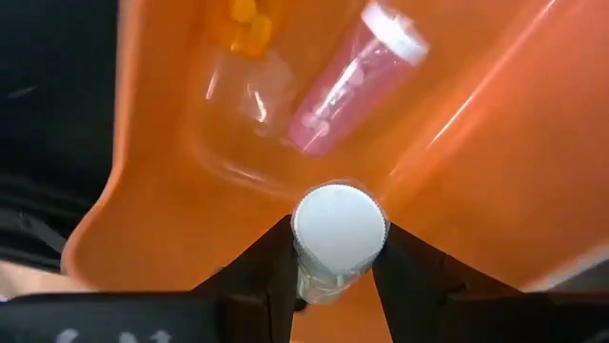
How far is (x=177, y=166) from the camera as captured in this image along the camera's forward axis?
0.14m

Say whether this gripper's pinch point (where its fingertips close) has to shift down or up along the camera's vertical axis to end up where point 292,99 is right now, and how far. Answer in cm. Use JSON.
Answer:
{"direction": "up", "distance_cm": 5.4}

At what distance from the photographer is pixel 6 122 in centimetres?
15.2

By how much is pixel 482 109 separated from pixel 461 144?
1.9cm

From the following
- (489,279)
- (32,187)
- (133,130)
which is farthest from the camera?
(32,187)

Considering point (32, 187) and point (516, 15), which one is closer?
point (516, 15)

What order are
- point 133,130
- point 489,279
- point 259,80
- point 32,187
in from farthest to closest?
1. point 32,187
2. point 259,80
3. point 133,130
4. point 489,279

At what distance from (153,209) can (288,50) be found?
0.287 ft

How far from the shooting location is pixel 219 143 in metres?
0.15

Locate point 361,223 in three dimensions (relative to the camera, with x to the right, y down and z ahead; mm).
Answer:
(15, 13, 84)

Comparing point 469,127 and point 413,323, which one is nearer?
point 413,323

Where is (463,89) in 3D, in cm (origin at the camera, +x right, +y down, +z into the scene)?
(7.4, -4.0, 14.5)

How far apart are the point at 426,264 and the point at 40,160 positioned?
0.20m

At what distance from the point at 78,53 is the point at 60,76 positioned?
0.052 feet

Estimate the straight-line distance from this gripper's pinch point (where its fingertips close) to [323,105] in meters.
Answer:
0.06

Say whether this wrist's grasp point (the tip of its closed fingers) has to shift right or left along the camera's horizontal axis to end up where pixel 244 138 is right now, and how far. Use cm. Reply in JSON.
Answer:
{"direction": "left", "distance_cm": 4.2}

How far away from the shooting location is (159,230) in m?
0.13

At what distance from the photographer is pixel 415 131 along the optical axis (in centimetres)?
15.8

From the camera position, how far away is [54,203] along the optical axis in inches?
7.29

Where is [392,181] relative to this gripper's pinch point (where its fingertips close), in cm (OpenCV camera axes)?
(3.8, -1.5, 6.3)

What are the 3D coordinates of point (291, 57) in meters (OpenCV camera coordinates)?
(-0.007, -0.050, 0.132)

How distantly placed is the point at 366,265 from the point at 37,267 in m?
0.21

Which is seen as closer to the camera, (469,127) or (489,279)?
(489,279)

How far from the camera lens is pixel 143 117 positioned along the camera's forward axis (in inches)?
4.26

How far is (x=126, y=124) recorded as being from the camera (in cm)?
10.1

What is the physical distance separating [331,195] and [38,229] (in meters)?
0.19

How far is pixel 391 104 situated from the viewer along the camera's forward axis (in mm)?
148
